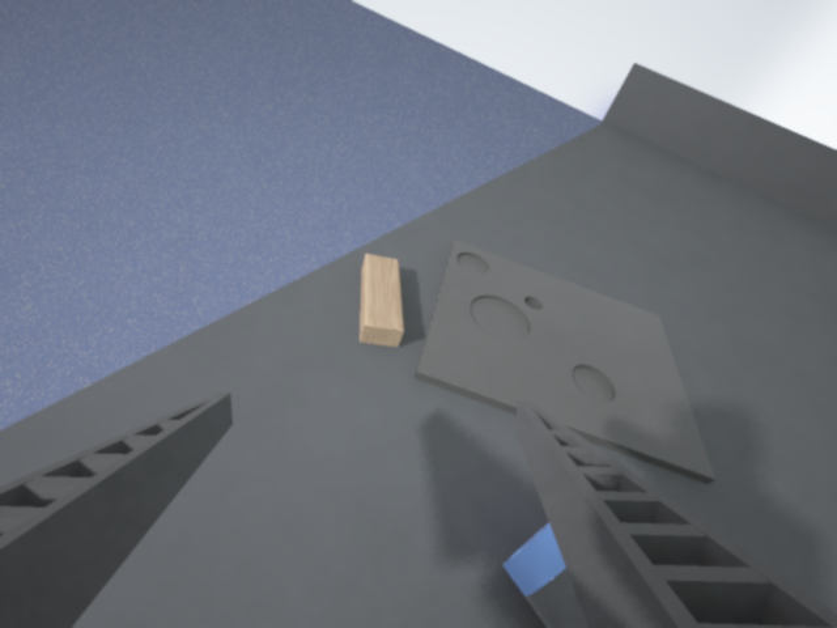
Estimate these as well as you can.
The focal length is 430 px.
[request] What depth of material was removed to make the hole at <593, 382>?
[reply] ~4 millimeters
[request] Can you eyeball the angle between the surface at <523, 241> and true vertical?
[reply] ~90°
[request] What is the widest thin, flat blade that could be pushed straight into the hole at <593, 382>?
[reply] ~35 millimeters
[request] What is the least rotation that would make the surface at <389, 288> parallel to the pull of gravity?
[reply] ~90°
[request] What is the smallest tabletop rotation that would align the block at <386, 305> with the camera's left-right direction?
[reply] ~85°
